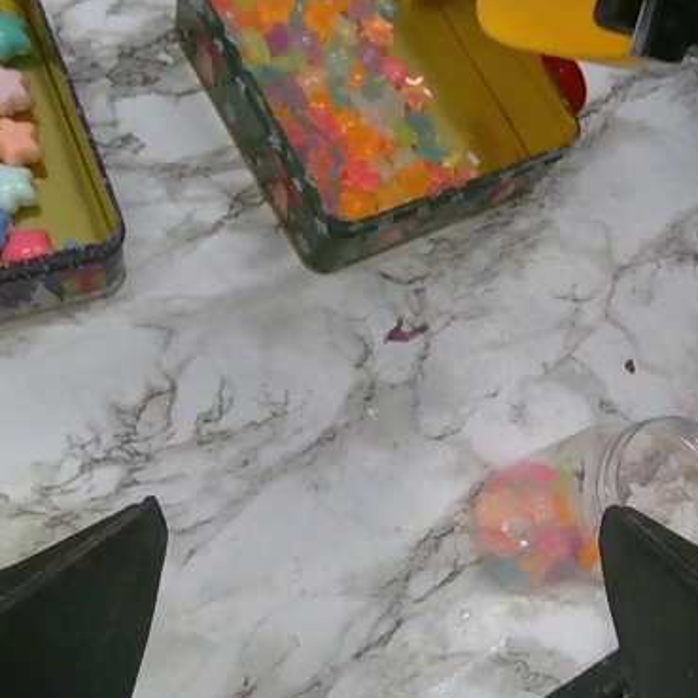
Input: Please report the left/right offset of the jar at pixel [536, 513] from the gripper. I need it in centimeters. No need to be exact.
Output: Right: 7 cm
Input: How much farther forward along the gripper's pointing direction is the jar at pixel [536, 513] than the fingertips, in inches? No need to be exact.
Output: About 5 in
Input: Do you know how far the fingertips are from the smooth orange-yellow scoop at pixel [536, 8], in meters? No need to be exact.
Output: About 0.31 m
